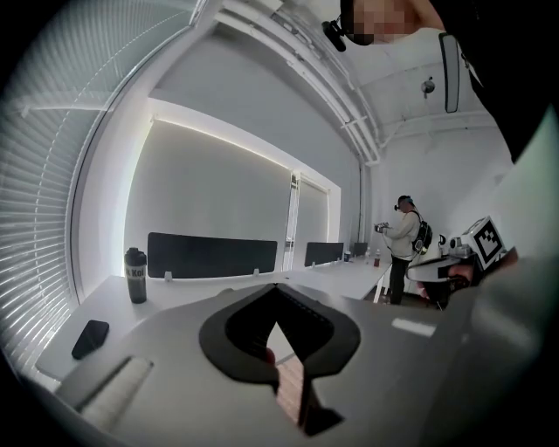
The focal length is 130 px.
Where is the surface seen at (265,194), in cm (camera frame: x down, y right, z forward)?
(-23.9, -9.3, 111.0)

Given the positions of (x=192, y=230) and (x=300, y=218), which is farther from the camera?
(x=300, y=218)

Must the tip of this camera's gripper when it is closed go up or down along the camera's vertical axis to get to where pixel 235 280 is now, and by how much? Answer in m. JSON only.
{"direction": "down", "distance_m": 0.302}

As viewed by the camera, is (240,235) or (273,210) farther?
(273,210)

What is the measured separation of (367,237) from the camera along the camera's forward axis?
2571 millimetres

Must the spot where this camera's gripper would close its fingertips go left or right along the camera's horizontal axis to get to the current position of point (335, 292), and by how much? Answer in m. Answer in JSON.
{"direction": "right", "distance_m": 0.344}

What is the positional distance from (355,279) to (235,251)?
0.948 meters

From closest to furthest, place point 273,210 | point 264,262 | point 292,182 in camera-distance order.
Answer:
point 264,262, point 273,210, point 292,182

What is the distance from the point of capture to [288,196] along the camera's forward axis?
1285 millimetres

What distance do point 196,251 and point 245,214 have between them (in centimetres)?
46.4

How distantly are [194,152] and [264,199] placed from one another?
634 millimetres

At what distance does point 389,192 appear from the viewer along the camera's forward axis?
2.425 m

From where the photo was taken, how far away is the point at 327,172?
1.552 meters

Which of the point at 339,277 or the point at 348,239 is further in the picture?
the point at 348,239

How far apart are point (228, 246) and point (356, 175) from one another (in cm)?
281.7

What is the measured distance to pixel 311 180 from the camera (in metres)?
1.566

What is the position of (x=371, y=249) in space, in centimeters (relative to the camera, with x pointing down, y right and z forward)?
(61.1, 212.9, 256.5)

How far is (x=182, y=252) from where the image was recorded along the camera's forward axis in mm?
579

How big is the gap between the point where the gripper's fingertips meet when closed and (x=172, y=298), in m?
0.609

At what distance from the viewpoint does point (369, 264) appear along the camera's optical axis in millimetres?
1539

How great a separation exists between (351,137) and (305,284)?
2.501m

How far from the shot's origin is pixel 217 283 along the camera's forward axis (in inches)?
26.14

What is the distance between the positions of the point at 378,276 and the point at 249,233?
124.8 cm

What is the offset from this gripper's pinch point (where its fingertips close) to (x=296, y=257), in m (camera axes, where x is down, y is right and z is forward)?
(0.321, 0.203, 1.264)

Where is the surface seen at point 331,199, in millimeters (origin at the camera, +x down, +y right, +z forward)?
(-333, 801, 1840)

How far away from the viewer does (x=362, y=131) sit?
1761 millimetres

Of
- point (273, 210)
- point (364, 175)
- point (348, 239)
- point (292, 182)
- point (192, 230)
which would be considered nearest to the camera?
point (192, 230)
